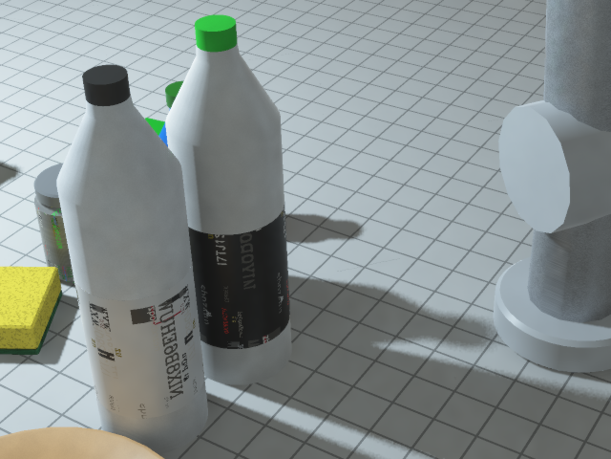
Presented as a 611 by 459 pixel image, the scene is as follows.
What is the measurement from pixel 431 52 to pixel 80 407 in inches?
29.73

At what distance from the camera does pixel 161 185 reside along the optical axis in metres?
0.752

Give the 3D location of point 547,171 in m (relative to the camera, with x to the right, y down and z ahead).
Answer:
(0.187, -0.045, 0.850)

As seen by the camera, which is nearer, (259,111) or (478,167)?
(259,111)

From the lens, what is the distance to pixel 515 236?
43.44 inches

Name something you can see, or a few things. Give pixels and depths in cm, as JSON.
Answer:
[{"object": "bottle", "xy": [233, 208], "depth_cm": 83.4}]

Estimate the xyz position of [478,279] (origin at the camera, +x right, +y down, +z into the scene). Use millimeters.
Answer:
(165, 48, 1046)

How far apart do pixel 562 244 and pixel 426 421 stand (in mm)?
182

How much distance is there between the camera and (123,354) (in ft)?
2.663

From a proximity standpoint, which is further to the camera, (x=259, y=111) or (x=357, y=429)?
(x=357, y=429)

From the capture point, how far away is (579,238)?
888 millimetres

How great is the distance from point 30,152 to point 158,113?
165 millimetres

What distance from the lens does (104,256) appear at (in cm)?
76.2

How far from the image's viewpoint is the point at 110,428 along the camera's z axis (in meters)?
0.870

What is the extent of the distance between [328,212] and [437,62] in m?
0.379

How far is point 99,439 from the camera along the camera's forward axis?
856 mm

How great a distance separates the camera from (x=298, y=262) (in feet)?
3.537

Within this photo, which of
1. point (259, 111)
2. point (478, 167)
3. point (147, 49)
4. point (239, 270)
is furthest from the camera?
point (147, 49)
